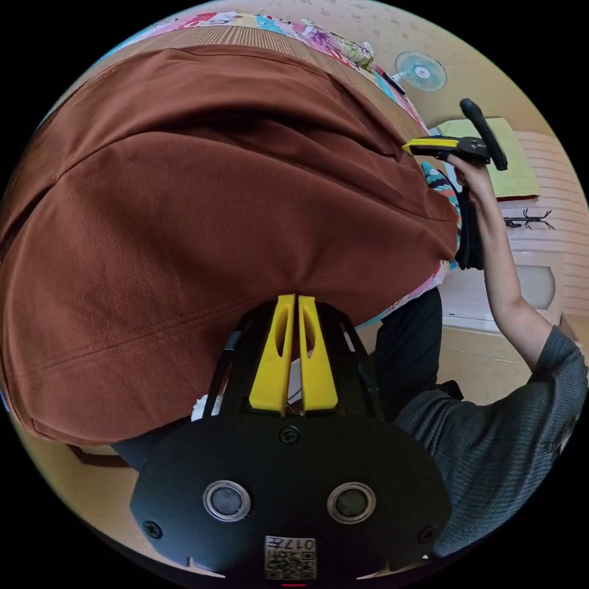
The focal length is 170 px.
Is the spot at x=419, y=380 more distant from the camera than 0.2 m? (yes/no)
yes
